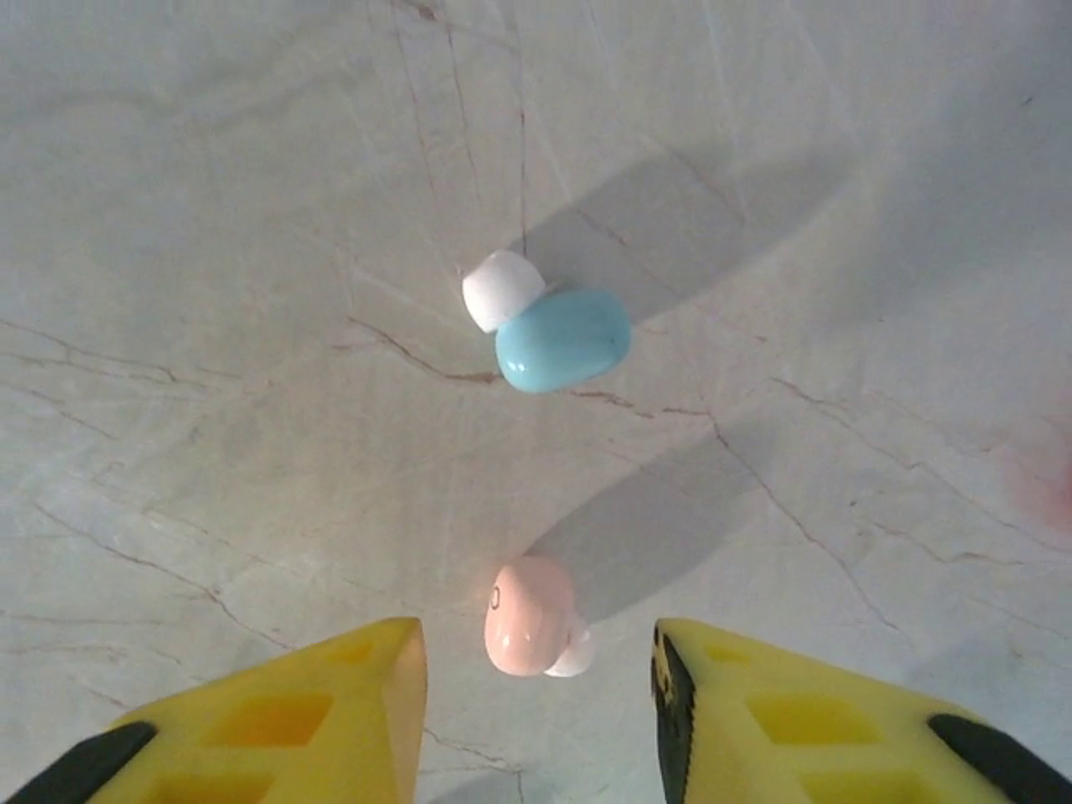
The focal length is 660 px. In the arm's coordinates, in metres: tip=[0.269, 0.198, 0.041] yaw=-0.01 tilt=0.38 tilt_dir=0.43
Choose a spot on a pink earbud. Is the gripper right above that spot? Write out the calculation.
Pink earbud: at (533, 628)
Going straight down, the gripper lands at: (480, 551)
Offset right in the image ≈ 0.006 m
Offset up in the image ≈ -0.011 m
Image right, in the arm's axes = (cos(yaw), sin(yaw)) = (cos(-0.01), sin(-0.01)) = (1.000, -0.010)
Image up, in the arm's axes = (-sin(yaw), cos(yaw)) = (0.010, 1.000)
Move = offset right × image right + offset up × image up = 0.006 × (1.000, -0.010) + (-0.011) × (0.010, 1.000) = (0.006, -0.011) m
Target = tip + move = (0.269, 0.198) + (0.006, -0.011) = (0.275, 0.187) m
Distance to move = √(0.006² + (-0.011)²) = 0.013 m
Lined up (within 0.02 m)? 0.013 < 0.02, so yes
